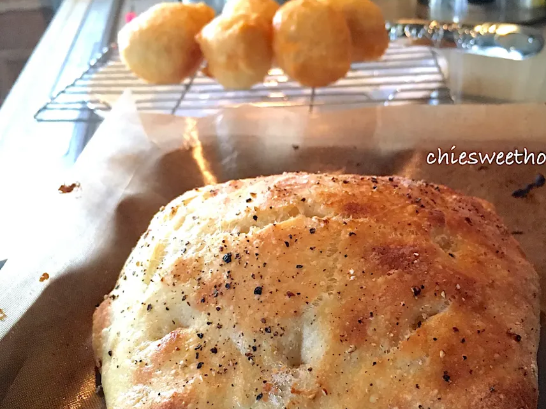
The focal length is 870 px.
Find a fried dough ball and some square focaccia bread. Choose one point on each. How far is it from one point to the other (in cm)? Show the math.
Fried dough ball: at (164, 42), depth ≈ 49.5 cm
Square focaccia bread: at (326, 336), depth ≈ 36.1 cm
Gap in the image plane ≈ 17.8 cm
Depth gap = 49.5 - 36.1 = 13.4 cm
Total distance = √(gap in the image plane² + depth gap²) = √(17.8² + 13.4²) = 22.3 cm
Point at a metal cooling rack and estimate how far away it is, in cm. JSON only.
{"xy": [273, 91], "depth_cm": 57.6}
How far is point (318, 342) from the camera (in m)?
0.362
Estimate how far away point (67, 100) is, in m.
0.564
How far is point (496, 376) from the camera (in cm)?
35.5
